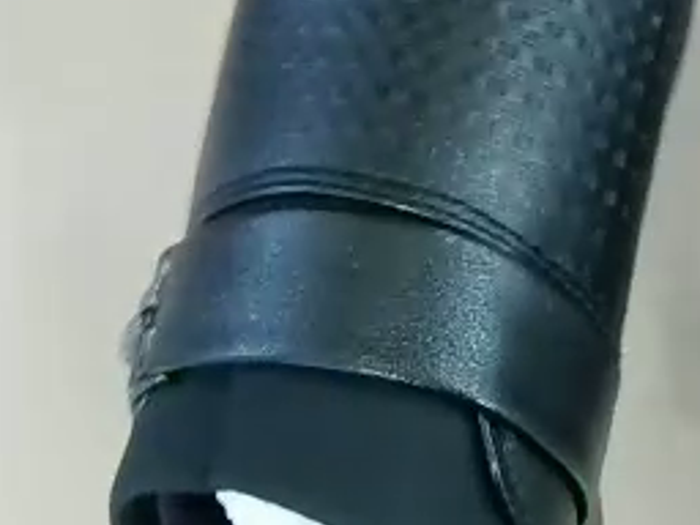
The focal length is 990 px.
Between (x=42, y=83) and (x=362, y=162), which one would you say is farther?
(x=42, y=83)

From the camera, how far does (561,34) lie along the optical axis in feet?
0.411

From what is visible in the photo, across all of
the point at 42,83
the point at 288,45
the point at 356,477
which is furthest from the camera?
the point at 42,83

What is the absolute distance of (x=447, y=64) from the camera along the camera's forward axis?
0.121 m

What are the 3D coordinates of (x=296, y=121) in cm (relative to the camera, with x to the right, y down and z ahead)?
(-0.7, -1.7, 12.3)

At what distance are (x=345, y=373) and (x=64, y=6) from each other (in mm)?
288

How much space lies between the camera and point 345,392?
108 millimetres

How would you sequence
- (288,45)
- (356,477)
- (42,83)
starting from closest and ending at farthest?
(356,477) → (288,45) → (42,83)

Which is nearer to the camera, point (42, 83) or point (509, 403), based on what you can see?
point (509, 403)

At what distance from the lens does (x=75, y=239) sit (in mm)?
359

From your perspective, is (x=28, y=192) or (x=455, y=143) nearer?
(x=455, y=143)

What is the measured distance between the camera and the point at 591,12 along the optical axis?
127 mm

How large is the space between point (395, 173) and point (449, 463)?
34mm

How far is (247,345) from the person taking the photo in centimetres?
11.2

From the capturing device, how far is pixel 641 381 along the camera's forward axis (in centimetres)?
30.8

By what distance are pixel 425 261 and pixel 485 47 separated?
29 millimetres

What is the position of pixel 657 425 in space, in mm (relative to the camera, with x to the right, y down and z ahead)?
(99, 53, 308)

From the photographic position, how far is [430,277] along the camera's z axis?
0.113 m

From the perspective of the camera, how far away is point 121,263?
0.355 meters

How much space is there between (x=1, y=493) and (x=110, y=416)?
6.5 cm

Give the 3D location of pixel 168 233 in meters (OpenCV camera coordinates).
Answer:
(-0.065, -0.011, 0.349)

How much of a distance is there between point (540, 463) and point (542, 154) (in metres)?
0.038

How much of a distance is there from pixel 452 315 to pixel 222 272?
0.028 m
